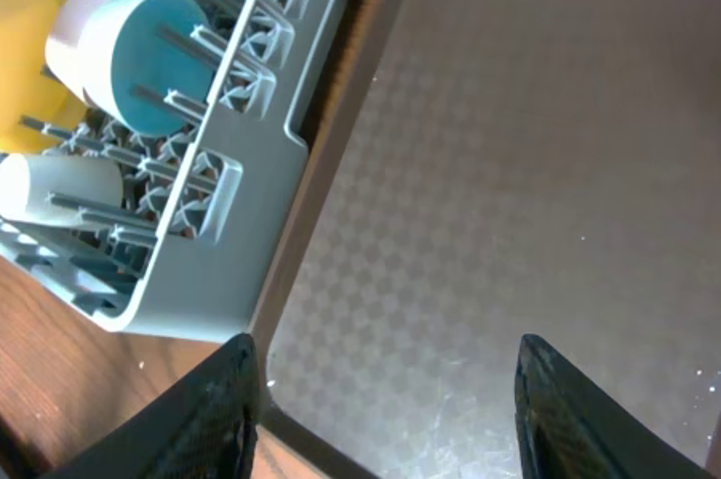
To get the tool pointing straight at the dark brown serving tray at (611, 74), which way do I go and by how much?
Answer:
13.9 centimetres to the right / 0.4 centimetres up
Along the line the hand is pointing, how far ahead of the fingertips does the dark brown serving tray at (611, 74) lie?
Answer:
About 24.5 centimetres
